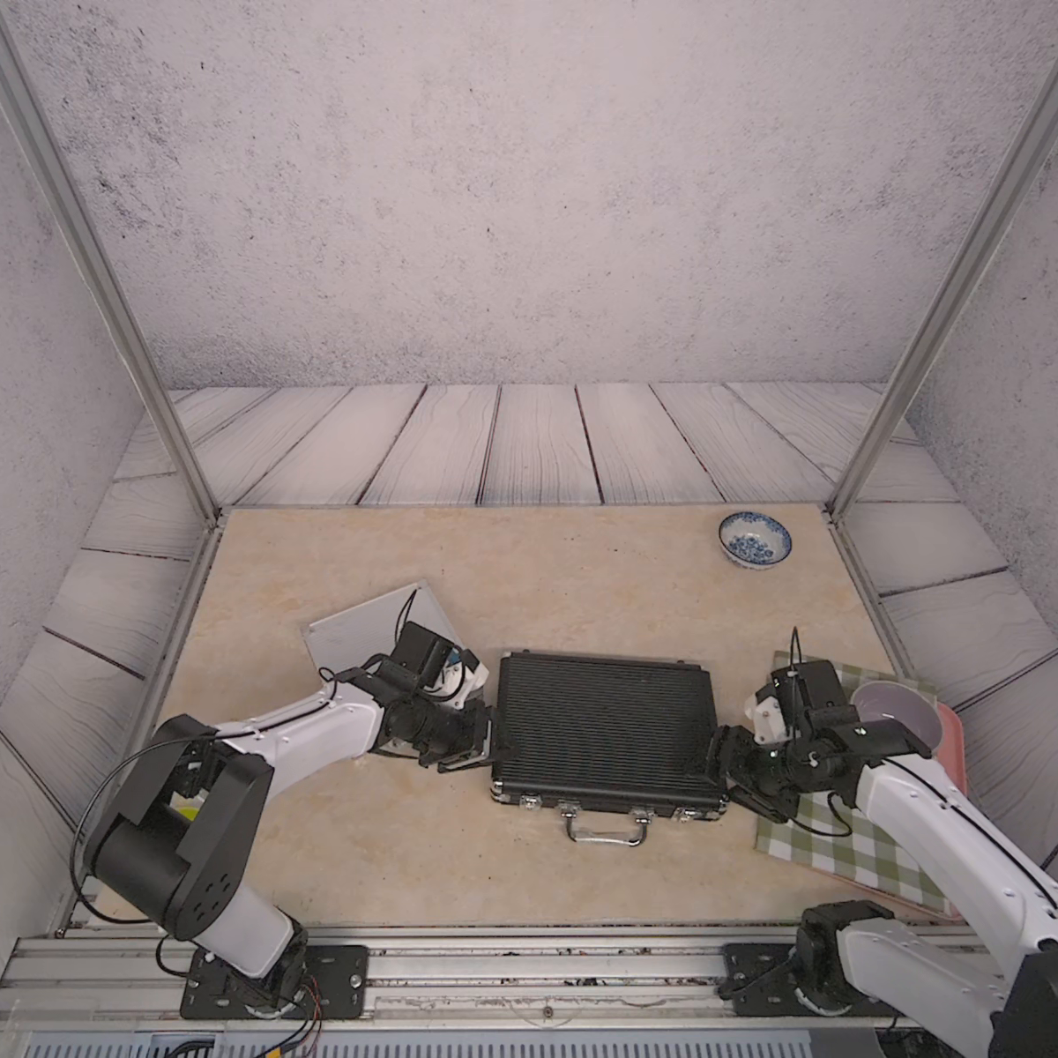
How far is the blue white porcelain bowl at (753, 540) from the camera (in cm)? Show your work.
Actual span ≈ 11.9 cm
Edge pixels: (721, 523), (785, 556)
Span in the image = sqrt((785 - 721)^2 + (556 - 523)^2) = 72 px
Focal length ≈ 670 px
Depth = focal length * actual span / span in the image = 670 * 11.9 / 72 = 110.7 cm
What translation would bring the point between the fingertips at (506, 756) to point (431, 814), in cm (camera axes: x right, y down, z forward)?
-9.8, 8.3, 2.2
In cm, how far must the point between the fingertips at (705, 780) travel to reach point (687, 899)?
14.1
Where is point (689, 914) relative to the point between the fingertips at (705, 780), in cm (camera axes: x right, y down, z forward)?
-3.3, 14.5, -4.3
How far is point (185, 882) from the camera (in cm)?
44.4
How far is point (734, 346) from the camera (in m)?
1.03
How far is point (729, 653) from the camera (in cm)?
103.1
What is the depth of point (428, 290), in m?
0.96
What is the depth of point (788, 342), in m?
1.02
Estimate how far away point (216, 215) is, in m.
0.88
